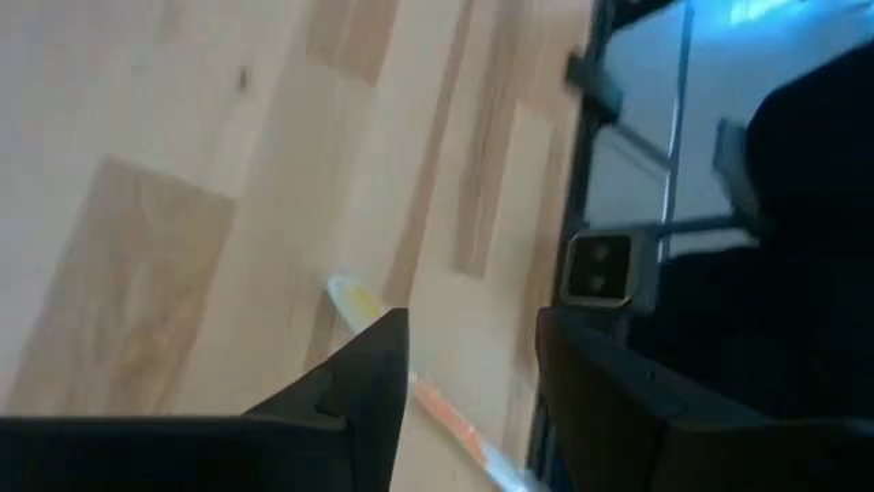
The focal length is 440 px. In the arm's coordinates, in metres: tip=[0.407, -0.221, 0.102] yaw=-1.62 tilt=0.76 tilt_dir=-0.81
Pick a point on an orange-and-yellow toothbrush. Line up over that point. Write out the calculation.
Orange-and-yellow toothbrush: pixel (440, 407)
Where the gripper would land: (333, 327)
Error right in the picture ≈ 0.059 m
Error up in the picture ≈ -0.040 m
Picture right, in the arm's axes = (cos(yaw), sin(yaw)) = (cos(-1.62), sin(-1.62)) = (-0.049, -0.999)
Picture up, in the arm's axes = (-sin(yaw), cos(yaw)) = (0.999, -0.049)
Move = error right * picture right + error up * picture up = 0.059 * (-0.049, -0.999) + (-0.040) * (0.999, -0.049) = (-0.043, -0.057) m
Target = tip + move = (0.407, -0.221) + (-0.043, -0.057) = (0.364, -0.278) m
Length of the move = sqrt((-0.043)^2 + (-0.057)^2) = 0.071 m
Lined up to begin with (within 0.02 m)? 0.071 >= 0.02, so no
